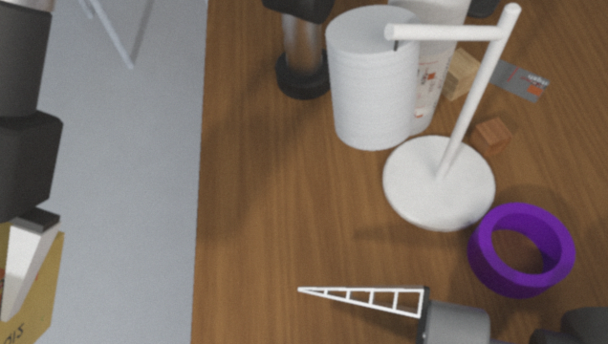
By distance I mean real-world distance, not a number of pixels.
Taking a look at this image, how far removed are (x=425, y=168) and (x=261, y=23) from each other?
0.409m

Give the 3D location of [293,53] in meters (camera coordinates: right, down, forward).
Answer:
(-0.015, -0.170, 0.630)

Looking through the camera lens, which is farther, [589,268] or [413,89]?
[589,268]

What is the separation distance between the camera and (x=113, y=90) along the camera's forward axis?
1.574m

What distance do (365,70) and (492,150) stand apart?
33.0 centimetres

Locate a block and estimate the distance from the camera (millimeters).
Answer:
(460, 75), 634 millimeters

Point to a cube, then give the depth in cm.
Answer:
[489,138], 58.7 cm

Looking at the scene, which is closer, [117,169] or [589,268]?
[589,268]

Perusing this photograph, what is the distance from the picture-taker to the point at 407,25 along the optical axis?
12.77 inches

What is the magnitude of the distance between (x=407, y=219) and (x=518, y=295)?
15.3 cm

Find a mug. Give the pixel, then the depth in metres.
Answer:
[372, 77], 0.356 metres

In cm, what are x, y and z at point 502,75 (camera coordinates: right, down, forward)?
(31.0, -15.1, 69.0)

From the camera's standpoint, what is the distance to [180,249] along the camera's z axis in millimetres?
1226

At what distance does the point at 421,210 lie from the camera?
0.559 meters

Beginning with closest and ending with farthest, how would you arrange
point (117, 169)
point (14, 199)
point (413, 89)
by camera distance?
point (14, 199), point (413, 89), point (117, 169)

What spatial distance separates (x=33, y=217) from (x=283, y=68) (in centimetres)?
47.3

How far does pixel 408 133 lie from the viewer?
1.372 ft

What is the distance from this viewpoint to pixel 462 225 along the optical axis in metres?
0.547

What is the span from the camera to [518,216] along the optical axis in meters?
0.521

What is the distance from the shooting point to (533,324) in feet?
1.611
